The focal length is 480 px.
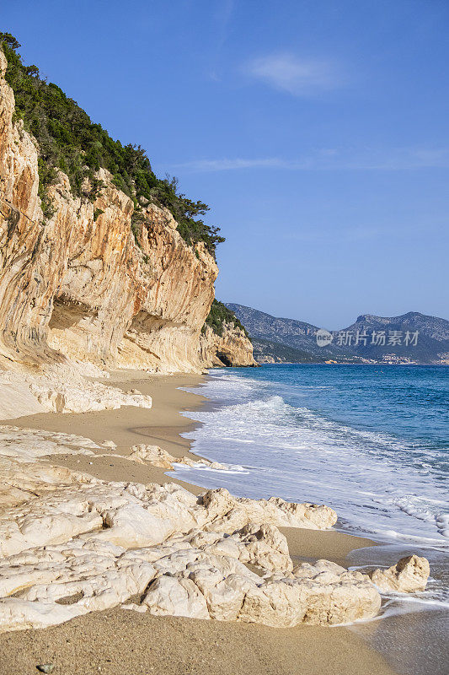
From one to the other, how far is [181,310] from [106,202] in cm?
2070

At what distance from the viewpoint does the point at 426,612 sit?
3762 millimetres

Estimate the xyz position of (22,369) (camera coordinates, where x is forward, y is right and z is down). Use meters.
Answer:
(12.78, -5.44, 0.87)

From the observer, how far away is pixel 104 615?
9.39 ft

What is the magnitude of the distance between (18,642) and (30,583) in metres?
0.42

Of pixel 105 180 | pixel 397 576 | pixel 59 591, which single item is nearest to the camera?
pixel 59 591

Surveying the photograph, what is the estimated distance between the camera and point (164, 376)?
37594mm

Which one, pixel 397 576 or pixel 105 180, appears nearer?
pixel 397 576

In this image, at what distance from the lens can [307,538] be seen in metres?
5.14

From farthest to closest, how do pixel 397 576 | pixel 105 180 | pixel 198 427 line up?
pixel 105 180 > pixel 198 427 > pixel 397 576

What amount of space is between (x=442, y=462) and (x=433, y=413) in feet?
39.2

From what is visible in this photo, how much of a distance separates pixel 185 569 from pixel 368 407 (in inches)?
843

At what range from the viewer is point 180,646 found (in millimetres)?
2777

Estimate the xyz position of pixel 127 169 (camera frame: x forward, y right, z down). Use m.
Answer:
(37.44, -7.63, -13.24)

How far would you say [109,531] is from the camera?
3.74 m

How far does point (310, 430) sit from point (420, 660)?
11.5 meters

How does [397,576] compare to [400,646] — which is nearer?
[400,646]

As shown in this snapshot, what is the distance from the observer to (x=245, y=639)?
10.0ft

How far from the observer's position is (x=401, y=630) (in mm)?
3492

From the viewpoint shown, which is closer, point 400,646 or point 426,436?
point 400,646

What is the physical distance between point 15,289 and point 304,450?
33.5 ft

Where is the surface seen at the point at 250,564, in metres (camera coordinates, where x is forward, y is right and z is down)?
(3.94, 0.22, 1.88)

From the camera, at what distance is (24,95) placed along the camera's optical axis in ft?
62.4
